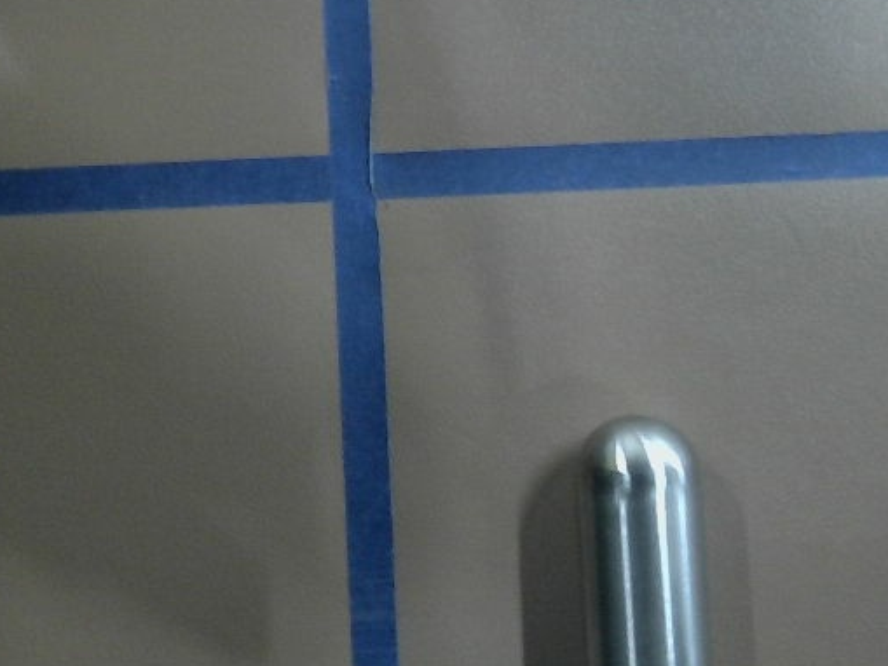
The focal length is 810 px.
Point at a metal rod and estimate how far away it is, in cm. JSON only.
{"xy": [641, 520], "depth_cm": 16.2}
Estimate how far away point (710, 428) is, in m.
0.171
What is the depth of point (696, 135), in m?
0.172
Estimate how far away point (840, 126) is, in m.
0.172
